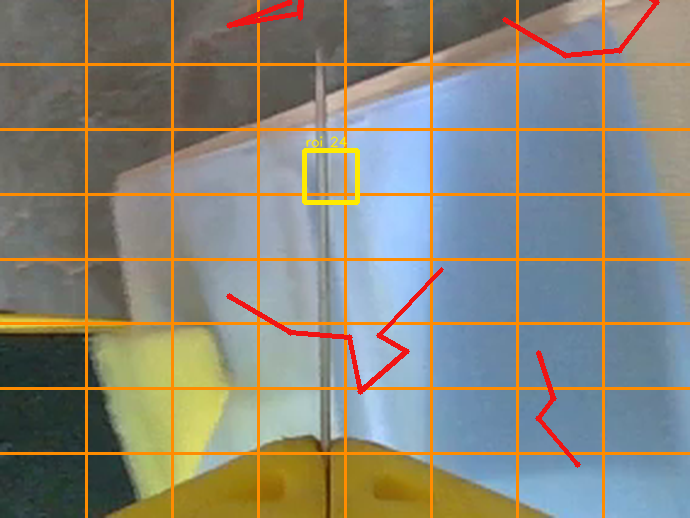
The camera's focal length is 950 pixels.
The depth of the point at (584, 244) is 141 mm.
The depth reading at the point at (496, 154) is 149 mm.
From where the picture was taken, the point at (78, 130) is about 250 mm away.
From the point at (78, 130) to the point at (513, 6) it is 145 mm.
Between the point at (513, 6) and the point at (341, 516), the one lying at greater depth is the point at (513, 6).
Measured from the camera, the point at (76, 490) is 159 mm away.
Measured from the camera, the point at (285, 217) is 190 mm away.
